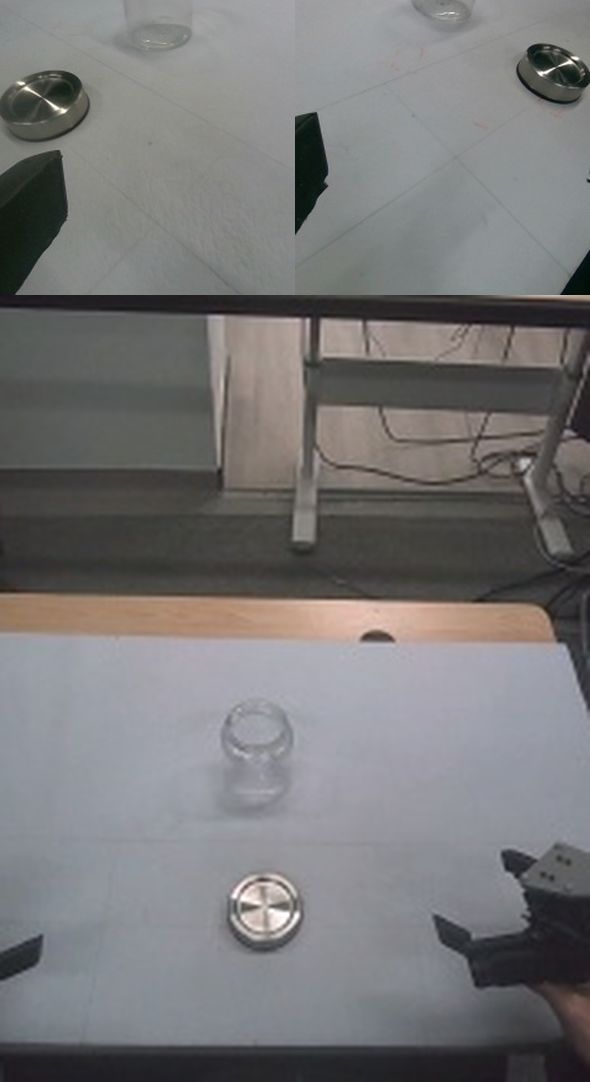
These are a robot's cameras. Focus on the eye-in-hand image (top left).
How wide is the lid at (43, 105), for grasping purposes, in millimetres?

Something like 66 millimetres.

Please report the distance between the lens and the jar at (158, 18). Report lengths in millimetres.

Close to 285 millimetres.

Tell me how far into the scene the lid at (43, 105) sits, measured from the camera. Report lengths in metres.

It's roughly 0.229 metres from the lens.

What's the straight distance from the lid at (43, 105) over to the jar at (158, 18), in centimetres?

Around 14.6 centimetres.

